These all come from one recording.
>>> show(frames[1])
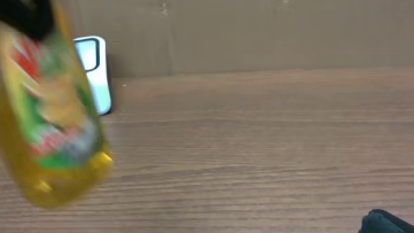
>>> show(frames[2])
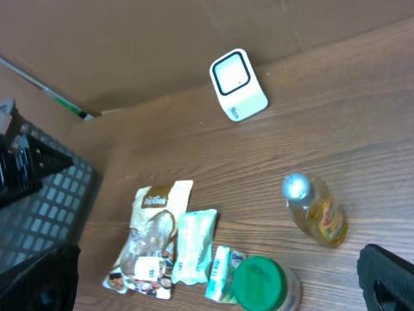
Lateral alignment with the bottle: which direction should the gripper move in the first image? Left.
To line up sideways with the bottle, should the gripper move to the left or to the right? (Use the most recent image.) Right.
